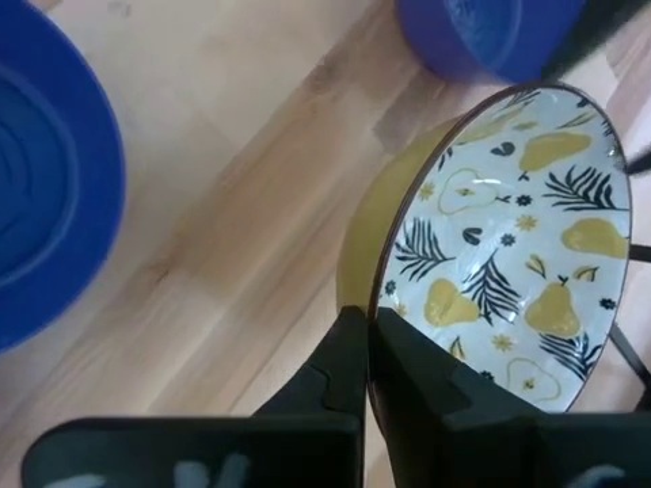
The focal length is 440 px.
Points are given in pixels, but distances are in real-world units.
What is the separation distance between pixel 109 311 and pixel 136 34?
11.4 centimetres

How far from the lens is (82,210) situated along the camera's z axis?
16.8cm

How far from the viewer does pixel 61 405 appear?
0.178 m

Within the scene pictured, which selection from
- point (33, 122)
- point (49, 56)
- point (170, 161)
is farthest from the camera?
point (170, 161)

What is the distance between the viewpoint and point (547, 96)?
0.125 m

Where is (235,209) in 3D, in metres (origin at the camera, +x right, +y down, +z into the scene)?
(-0.042, -0.016, 0.205)

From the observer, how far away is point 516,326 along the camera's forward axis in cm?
16.5

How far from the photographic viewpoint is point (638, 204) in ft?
1.169

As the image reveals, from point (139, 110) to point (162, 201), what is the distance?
38 millimetres

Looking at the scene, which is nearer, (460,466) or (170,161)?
(460,466)

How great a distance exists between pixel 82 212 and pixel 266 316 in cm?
9.4

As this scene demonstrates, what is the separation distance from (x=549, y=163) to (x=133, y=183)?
16.0 cm

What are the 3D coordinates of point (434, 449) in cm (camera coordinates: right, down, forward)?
(1.5, 2.8, 6.1)

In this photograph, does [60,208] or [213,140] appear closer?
[60,208]

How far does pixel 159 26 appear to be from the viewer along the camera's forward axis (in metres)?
0.182

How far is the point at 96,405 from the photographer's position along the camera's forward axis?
0.185 m

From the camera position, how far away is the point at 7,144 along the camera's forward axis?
0.527 feet

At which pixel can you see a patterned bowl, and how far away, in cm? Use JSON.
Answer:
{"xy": [513, 244], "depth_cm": 16.7}
